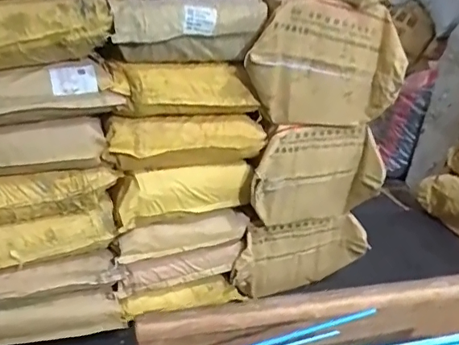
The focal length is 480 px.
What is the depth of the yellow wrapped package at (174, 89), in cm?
126.6
